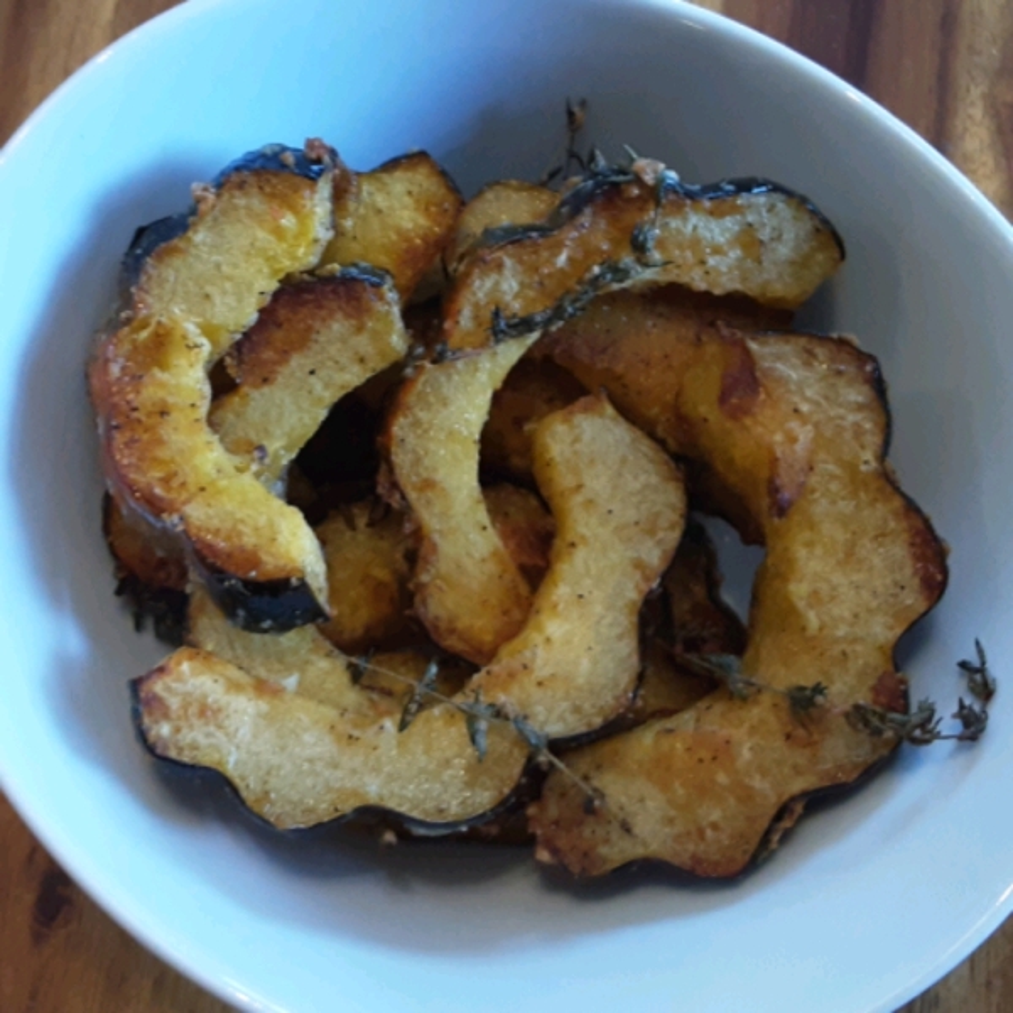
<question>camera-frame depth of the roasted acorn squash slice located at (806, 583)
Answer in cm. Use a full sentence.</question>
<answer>The roasted acorn squash slice located at (806, 583) sits 30.9 cm from the camera.</answer>
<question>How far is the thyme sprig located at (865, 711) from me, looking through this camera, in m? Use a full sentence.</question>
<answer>From the lens, the thyme sprig located at (865, 711) is about 0.298 m away.</answer>
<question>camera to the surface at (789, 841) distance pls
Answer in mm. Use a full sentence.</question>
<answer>In camera coordinates, the surface at (789, 841) has a depth of 308 mm.</answer>
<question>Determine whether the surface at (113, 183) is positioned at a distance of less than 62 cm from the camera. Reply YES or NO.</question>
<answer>YES</answer>
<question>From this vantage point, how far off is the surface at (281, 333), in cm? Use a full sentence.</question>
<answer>The camera is separated from the surface at (281, 333) by 31.1 cm.</answer>
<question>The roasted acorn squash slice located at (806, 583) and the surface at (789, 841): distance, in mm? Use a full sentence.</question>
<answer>As the crow flies, the roasted acorn squash slice located at (806, 583) to the surface at (789, 841) is 46 mm.</answer>
